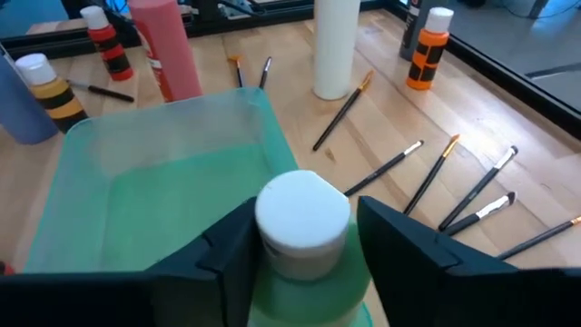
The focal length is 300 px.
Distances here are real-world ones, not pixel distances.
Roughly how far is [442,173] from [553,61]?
256.3cm

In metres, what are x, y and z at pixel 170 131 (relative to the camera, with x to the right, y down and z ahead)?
(-0.122, -0.030, 0.305)

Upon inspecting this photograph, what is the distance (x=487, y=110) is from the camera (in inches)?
14.72

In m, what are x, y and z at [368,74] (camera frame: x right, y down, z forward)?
(0.117, -0.127, 0.436)

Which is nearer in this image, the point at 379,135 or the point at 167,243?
the point at 167,243

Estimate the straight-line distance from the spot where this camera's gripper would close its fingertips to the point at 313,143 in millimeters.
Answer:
235

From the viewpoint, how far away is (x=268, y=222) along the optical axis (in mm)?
83

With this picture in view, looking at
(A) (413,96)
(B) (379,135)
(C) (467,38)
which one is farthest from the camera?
(C) (467,38)

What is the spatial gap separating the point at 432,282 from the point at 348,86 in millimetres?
361

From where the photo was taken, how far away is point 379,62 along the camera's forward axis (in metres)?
0.465

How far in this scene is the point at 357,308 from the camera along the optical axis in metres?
0.095

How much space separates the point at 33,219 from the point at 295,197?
317 millimetres

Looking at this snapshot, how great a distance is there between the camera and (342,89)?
1.289 feet

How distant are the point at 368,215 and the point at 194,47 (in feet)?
1.687

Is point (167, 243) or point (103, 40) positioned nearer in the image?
point (167, 243)

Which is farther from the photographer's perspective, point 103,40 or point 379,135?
point 103,40

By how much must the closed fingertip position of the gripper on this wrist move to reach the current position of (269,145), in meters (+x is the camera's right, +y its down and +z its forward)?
(-0.031, -0.034, 0.197)

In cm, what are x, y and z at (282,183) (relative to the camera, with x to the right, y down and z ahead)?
(-0.2, 0.7, 9.3)

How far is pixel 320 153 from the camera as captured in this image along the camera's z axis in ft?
1.085

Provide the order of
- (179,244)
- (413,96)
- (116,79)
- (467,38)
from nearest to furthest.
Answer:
1. (179,244)
2. (413,96)
3. (116,79)
4. (467,38)

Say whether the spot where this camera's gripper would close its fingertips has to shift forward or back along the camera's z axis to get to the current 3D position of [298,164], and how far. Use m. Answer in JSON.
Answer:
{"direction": "forward", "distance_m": 0.210}

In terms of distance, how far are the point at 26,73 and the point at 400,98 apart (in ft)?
1.400

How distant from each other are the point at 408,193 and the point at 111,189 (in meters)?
0.301

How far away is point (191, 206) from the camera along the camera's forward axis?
11.25 inches

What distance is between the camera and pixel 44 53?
0.499 m

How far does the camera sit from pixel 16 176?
0.320 meters

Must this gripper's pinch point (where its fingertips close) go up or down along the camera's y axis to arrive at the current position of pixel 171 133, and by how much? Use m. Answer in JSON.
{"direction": "up", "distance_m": 0.046}
